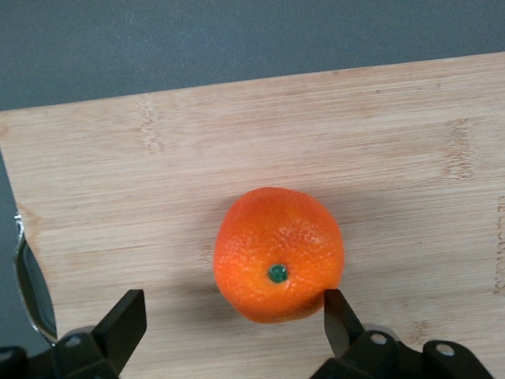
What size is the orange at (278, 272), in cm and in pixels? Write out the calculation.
Actual size ≈ 6.7 cm
Endpoints: (278, 188), (278, 321)
Size in the image = 321 − 188 = 133 px
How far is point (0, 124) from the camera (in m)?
0.179
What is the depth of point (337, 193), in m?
0.188
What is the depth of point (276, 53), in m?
0.185
